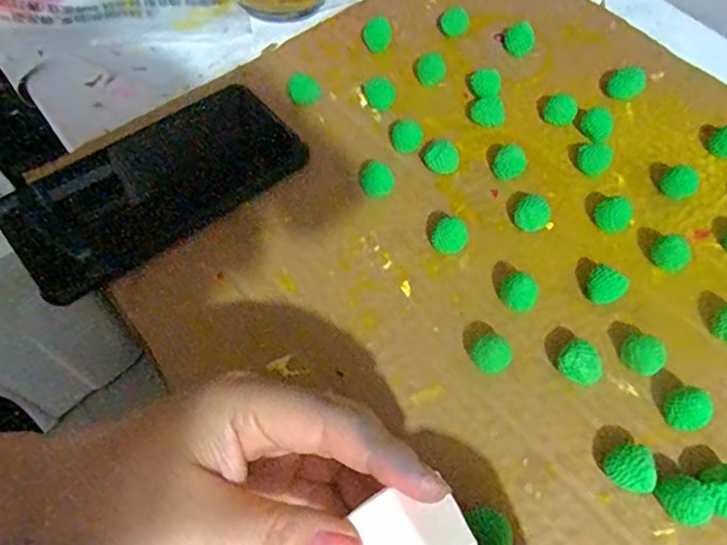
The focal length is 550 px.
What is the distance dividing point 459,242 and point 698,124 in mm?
194

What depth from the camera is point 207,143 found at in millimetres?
323

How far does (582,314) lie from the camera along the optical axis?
0.291 metres

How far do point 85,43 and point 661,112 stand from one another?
15.56 inches

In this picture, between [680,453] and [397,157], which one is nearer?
[680,453]

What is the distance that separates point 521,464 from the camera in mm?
250

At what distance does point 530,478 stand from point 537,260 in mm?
120

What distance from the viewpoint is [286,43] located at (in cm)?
38.9

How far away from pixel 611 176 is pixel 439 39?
0.157 m

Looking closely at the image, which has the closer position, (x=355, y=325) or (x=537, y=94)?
(x=355, y=325)

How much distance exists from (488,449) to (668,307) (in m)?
0.130

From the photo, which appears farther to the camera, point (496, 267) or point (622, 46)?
point (622, 46)

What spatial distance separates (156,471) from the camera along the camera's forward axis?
0.172m

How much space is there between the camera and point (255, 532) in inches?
6.55

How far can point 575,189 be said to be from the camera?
1.104 feet

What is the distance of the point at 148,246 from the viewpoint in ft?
0.974

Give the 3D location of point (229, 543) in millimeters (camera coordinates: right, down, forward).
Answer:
(-41, 82, 166)

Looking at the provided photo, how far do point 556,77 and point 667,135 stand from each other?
8.3 centimetres

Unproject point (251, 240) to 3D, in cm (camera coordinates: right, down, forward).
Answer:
(-6.2, -1.8, 30.4)

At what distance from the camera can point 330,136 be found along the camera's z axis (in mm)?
348

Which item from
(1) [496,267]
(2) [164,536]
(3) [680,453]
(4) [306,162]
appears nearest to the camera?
(2) [164,536]

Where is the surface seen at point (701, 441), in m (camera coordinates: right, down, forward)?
(0.160, 0.080, 0.259)

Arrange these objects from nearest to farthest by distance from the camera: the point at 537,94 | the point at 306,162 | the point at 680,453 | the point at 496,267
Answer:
the point at 680,453
the point at 496,267
the point at 306,162
the point at 537,94
